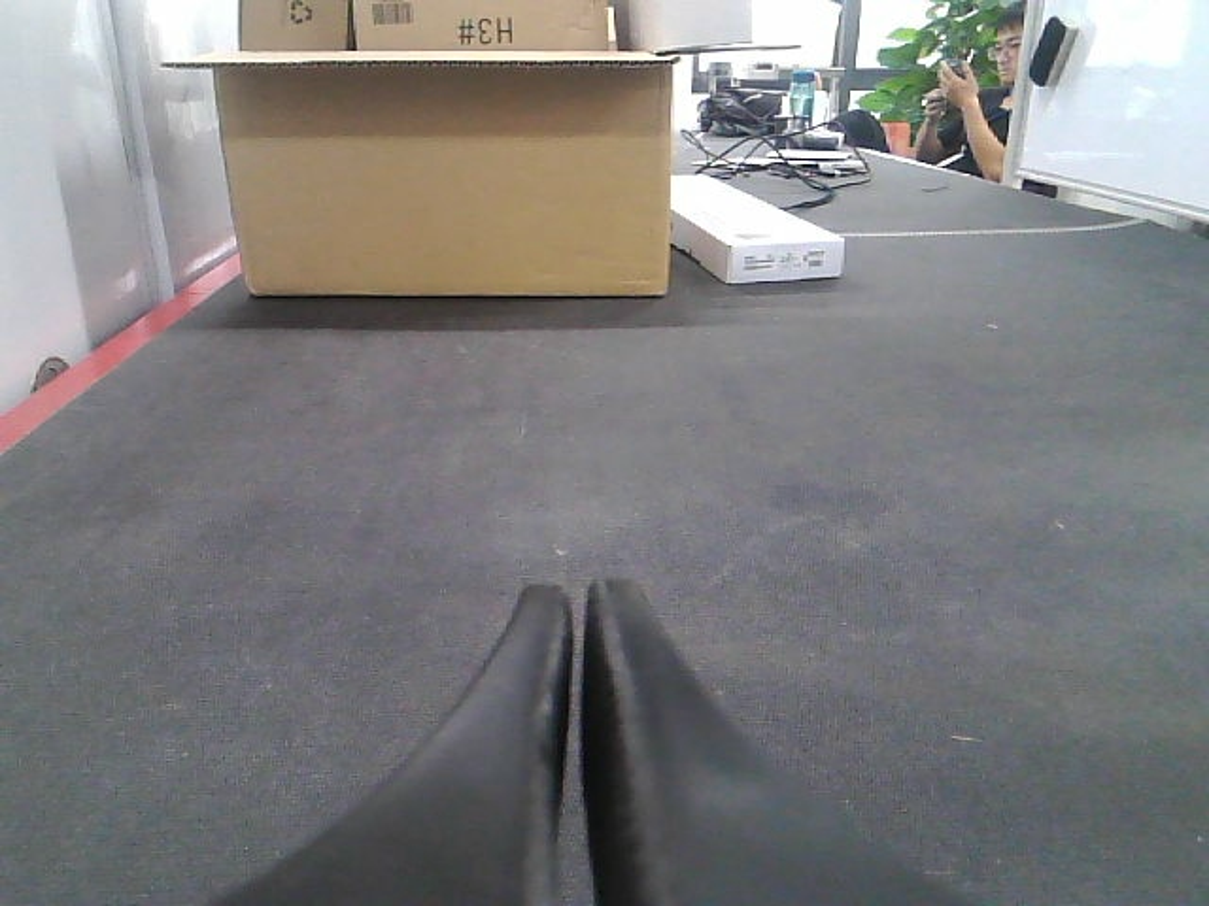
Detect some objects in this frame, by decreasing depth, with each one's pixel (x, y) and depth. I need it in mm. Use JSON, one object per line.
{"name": "black cable", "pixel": [718, 165], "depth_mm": 2099}
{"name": "black whiteboard eraser", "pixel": [1049, 57], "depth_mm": 1609}
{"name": "whiteboard", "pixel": [1126, 116], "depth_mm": 1460}
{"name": "white box", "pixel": [739, 236], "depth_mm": 1080}
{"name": "brown cardboard box", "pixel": [356, 172], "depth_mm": 947}

